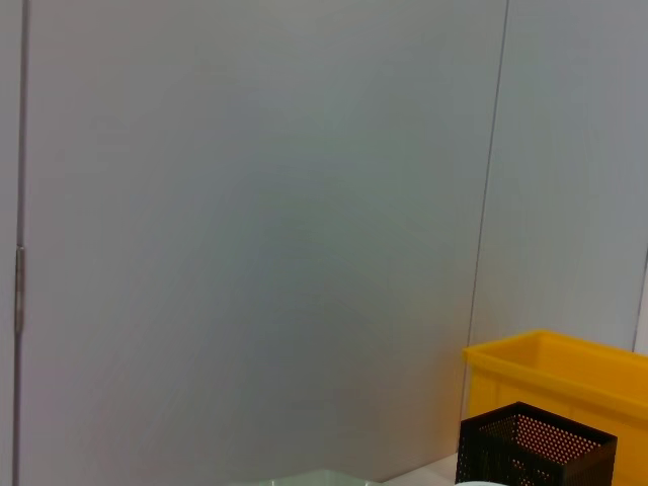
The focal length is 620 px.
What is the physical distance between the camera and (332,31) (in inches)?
16.70

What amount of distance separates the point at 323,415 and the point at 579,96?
0.441 m

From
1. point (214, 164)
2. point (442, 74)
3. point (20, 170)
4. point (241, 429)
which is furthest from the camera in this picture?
point (442, 74)

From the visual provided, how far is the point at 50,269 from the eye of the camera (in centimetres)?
32.6

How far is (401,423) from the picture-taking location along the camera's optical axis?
0.543 metres

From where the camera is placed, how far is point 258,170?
403 millimetres

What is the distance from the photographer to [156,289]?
36.8cm

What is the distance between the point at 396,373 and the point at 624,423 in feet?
0.570

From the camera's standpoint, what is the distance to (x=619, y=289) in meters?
0.811

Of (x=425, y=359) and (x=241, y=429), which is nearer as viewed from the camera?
(x=241, y=429)

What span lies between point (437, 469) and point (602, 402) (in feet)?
0.591

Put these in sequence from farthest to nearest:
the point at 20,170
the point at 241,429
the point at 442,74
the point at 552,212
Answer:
1. the point at 552,212
2. the point at 442,74
3. the point at 241,429
4. the point at 20,170

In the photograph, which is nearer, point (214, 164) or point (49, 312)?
point (49, 312)

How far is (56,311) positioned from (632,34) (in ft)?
2.293

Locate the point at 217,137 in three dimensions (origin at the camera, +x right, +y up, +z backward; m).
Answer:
(-0.061, 0.067, -0.379)

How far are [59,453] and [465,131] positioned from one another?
39.9 centimetres

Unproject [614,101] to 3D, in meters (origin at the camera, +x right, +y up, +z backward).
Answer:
(0.342, 0.166, -0.719)

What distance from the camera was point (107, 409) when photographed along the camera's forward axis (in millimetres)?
360

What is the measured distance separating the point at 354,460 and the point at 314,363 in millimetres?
104

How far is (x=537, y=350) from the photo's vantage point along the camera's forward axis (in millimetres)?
610

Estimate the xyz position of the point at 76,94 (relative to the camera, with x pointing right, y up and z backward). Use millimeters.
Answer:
(-124, 78, -321)

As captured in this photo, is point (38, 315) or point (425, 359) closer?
point (38, 315)

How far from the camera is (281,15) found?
395 millimetres
